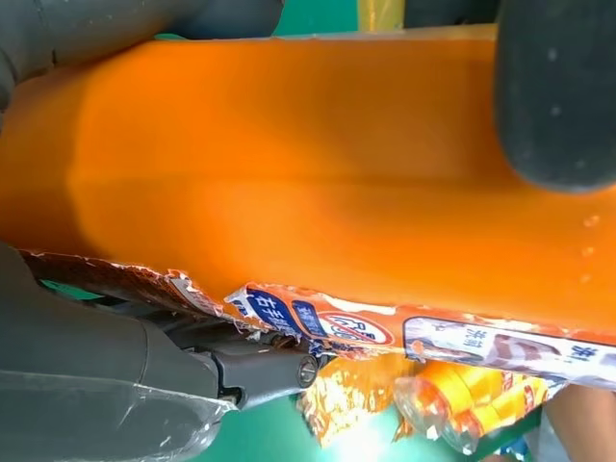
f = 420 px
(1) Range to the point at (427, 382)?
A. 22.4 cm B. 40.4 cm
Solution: B
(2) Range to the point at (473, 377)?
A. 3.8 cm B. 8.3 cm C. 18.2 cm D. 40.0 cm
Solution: D
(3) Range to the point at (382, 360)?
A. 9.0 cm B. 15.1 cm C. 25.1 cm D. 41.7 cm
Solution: D
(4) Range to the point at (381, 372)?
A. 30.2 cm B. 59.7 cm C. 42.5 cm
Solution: C
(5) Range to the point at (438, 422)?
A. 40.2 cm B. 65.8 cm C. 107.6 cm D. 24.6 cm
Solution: A
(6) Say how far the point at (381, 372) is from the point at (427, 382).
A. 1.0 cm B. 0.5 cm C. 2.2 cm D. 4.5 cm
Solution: D
